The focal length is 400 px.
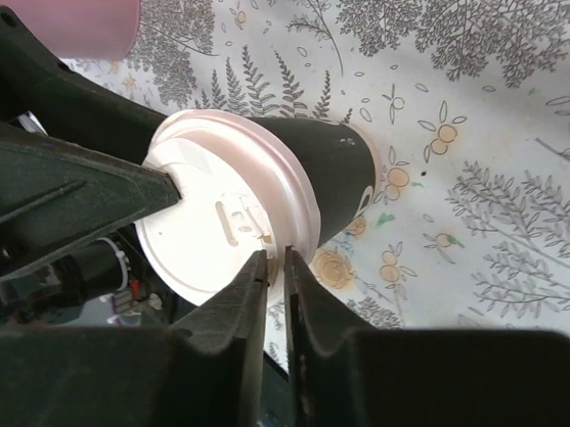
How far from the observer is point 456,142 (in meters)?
0.206

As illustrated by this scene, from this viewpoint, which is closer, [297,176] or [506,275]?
[297,176]

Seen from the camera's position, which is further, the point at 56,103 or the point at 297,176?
the point at 56,103

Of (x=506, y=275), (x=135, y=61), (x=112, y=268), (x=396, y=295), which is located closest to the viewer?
(x=506, y=275)

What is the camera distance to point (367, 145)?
23.6cm

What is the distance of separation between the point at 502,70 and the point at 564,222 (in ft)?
0.248

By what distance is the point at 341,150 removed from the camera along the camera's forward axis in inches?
7.79

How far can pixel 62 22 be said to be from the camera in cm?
30.9

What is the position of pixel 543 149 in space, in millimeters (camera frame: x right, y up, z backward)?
(118, 29, -183)

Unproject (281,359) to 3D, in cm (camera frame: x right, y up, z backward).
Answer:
(-0.3, -12.2, -33.8)

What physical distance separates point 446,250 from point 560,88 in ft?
0.313

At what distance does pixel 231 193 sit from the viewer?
0.147m

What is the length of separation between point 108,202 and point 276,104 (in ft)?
0.489

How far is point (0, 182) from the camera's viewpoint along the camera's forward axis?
15.4cm

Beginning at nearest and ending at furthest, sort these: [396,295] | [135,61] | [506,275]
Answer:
1. [506,275]
2. [396,295]
3. [135,61]

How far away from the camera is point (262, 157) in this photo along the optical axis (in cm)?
14.4

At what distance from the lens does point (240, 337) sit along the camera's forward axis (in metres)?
0.071

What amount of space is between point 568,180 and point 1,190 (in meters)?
0.240

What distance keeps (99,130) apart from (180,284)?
9.3cm

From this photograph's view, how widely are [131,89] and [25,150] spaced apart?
0.861 ft

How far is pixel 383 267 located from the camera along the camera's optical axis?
25.3 cm

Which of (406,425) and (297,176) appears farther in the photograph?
(297,176)

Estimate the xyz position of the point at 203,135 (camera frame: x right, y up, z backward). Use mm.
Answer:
(-31, 29, -150)
